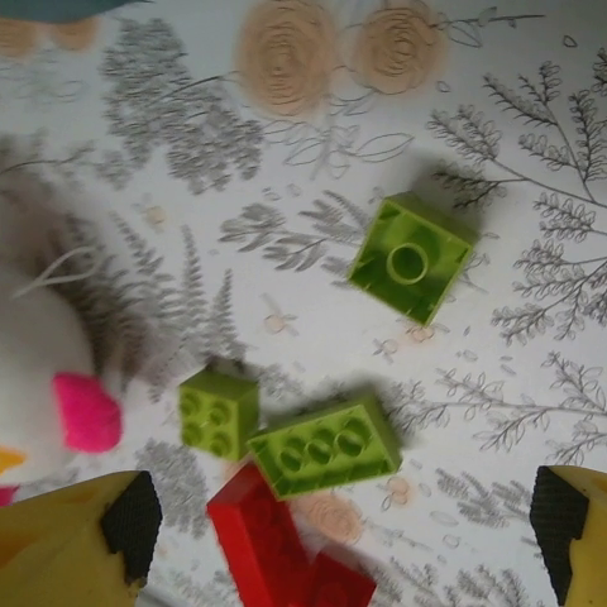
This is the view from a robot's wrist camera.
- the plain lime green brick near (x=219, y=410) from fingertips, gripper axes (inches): left 2.1, down 2.3 and forward 4.1
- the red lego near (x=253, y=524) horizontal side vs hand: left
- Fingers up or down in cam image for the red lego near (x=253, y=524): down
